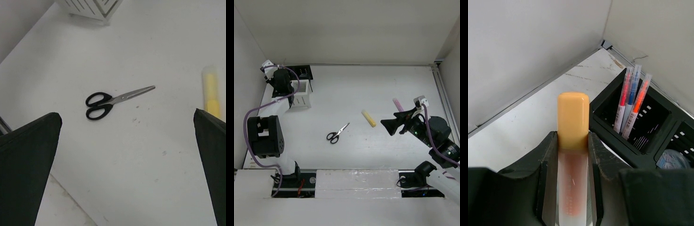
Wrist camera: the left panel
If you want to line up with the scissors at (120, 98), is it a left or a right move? Left
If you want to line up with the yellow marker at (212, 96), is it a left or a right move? Right
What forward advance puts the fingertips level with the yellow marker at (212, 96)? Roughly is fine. 16 centimeters
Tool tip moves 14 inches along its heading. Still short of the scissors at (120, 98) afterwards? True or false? False
